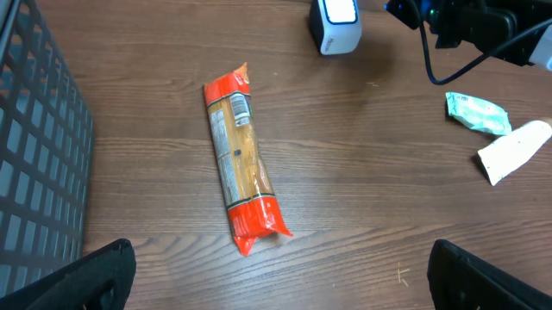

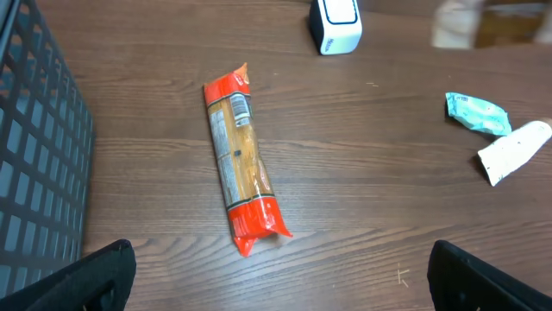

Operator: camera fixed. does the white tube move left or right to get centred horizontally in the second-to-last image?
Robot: Left.
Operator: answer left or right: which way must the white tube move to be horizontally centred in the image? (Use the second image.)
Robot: Left.
